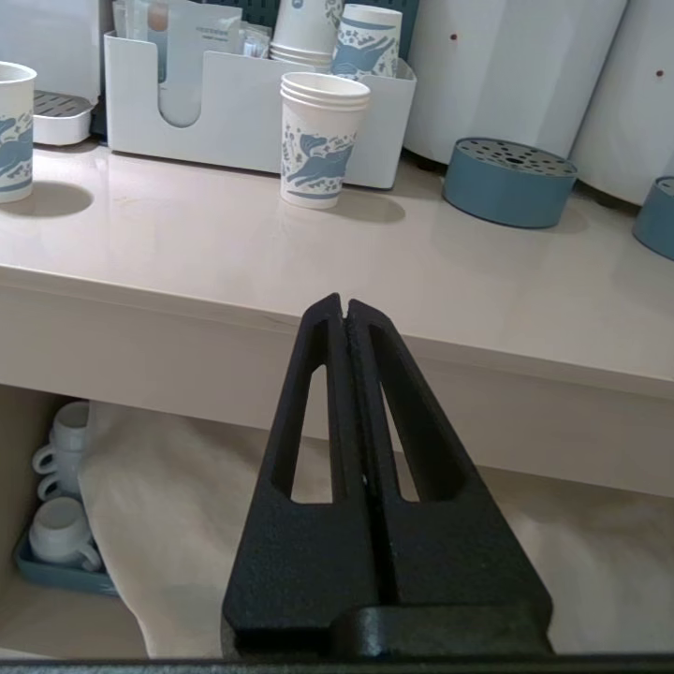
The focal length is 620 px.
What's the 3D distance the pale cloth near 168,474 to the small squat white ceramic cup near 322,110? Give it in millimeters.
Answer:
Approximately 419 mm.
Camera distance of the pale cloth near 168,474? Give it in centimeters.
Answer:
68.7 cm or so.
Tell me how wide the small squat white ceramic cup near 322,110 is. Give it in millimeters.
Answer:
Close to 59 mm.
